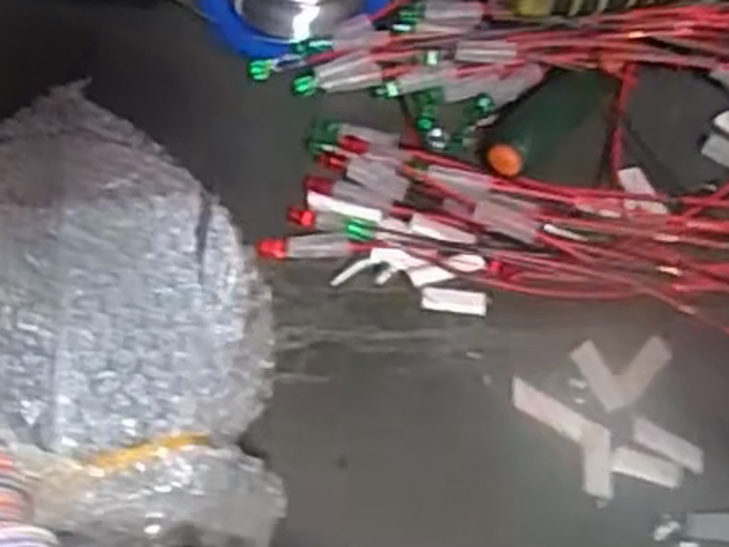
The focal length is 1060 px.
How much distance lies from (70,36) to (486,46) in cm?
14.4

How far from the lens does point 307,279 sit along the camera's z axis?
317 mm

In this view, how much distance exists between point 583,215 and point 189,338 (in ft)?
0.42

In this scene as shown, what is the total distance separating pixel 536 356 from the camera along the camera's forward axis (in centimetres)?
30.6

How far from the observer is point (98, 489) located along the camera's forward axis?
239 millimetres

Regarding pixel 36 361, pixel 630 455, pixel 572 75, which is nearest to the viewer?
pixel 36 361

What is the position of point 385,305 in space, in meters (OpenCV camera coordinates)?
(0.005, 0.009, 0.312)

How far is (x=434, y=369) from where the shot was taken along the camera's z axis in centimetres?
30.3

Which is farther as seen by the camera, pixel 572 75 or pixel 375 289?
pixel 572 75

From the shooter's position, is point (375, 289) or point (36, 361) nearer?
point (36, 361)

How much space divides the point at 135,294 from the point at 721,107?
0.659 ft

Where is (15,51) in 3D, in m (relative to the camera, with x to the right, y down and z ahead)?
(-0.126, -0.080, 0.366)

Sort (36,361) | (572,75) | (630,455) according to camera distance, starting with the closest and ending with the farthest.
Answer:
(36,361)
(630,455)
(572,75)

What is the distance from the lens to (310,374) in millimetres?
299

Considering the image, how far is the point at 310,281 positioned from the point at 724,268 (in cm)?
12.1

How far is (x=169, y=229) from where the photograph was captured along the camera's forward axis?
0.29 metres

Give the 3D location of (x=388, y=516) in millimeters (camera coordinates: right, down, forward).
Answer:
(6, 64, 284)

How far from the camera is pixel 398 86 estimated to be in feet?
1.14

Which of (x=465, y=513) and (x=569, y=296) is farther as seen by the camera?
(x=569, y=296)

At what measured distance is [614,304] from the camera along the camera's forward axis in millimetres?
318

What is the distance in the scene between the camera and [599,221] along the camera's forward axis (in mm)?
327

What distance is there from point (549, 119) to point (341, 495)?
0.14 meters

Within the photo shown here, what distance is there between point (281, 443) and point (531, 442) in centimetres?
6.7
